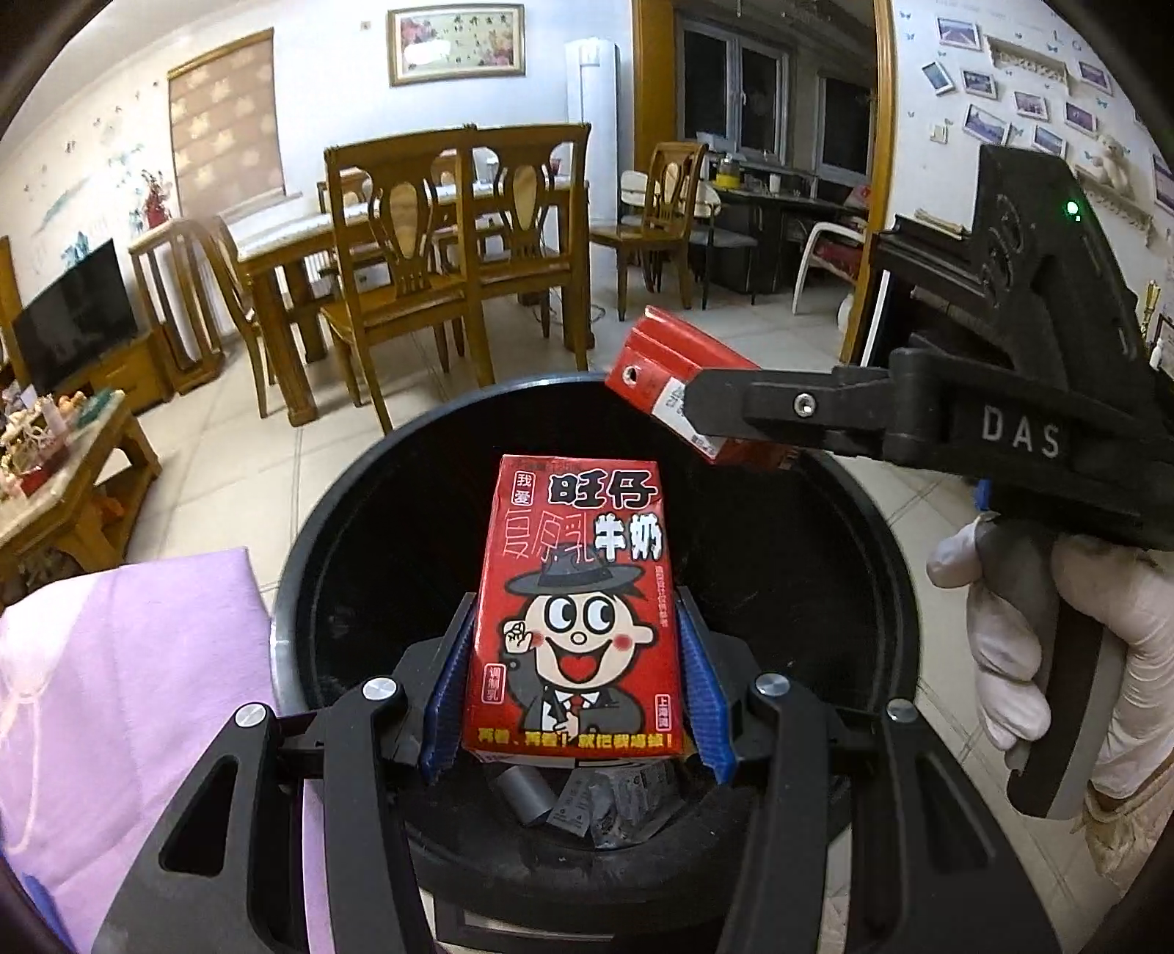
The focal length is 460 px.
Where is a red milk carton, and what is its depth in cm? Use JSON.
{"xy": [577, 664], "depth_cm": 9.1}
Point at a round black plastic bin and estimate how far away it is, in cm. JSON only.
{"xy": [348, 610], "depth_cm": 17.7}
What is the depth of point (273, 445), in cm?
160.0
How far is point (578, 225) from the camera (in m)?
1.541
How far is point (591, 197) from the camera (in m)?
2.929
